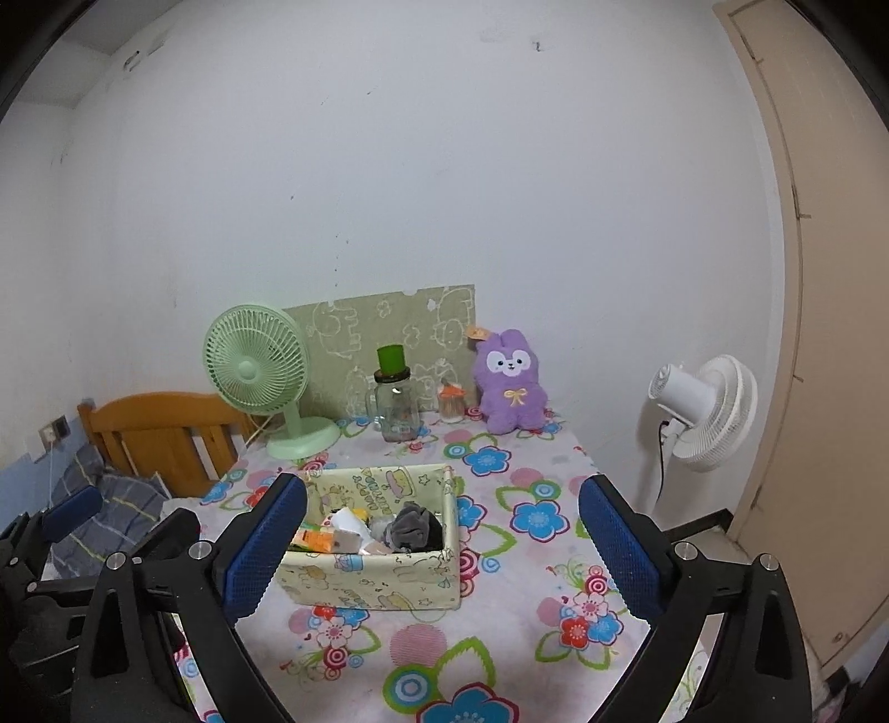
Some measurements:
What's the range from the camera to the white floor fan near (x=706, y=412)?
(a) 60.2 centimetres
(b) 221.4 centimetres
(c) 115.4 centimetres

(a)

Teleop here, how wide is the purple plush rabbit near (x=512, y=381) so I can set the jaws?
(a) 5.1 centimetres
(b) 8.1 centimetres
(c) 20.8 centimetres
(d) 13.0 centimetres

(d)

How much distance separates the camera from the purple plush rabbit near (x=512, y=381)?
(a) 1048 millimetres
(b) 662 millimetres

(b)

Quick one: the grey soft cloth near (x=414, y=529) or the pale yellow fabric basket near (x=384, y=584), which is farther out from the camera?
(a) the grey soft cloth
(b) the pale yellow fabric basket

(a)

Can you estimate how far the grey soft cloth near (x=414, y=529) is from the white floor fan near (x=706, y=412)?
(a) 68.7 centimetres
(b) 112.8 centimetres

(a)

